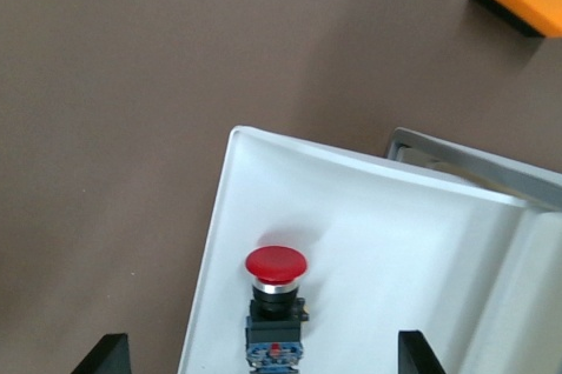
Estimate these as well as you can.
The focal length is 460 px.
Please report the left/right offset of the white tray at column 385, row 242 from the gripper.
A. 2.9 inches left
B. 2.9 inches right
B
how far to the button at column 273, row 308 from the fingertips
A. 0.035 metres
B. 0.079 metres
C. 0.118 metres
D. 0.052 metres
C
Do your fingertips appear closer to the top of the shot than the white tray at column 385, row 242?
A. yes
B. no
B
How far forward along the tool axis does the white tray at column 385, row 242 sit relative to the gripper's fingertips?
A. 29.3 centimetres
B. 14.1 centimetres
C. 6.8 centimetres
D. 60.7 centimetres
B
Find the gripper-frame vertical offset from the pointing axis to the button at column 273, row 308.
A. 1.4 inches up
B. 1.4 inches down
B
